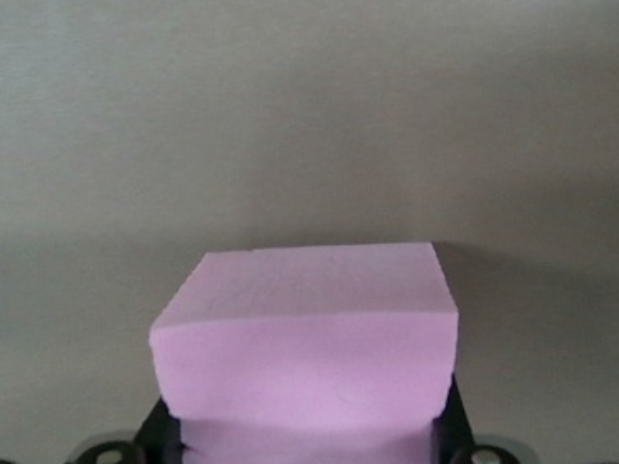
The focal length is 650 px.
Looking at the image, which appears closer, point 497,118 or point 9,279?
point 497,118

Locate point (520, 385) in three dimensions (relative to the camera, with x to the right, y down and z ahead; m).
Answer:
(0.062, 0.045, 0.190)

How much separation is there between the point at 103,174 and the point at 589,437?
6.43 inches

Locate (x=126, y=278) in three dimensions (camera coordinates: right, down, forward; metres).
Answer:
(-0.055, 0.014, 0.202)

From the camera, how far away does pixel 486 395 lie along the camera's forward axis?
0.629 feet

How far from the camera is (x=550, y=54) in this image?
17.1 centimetres

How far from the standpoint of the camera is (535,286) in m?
0.184

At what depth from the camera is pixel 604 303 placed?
0.183 meters

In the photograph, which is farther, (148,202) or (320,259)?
(148,202)

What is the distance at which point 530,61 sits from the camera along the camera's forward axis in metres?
0.172

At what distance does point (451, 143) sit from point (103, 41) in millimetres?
106

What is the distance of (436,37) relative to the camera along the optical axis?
0.573 feet

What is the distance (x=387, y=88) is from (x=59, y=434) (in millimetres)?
147

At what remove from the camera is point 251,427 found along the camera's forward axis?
0.140m

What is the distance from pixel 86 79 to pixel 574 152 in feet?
0.464

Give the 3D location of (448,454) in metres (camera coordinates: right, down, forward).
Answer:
(0.026, 0.042, 0.125)

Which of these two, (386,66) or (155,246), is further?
(155,246)

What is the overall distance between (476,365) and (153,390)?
9.8 centimetres

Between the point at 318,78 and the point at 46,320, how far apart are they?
0.367 ft

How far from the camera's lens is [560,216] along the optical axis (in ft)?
0.589

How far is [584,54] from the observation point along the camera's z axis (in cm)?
17.0
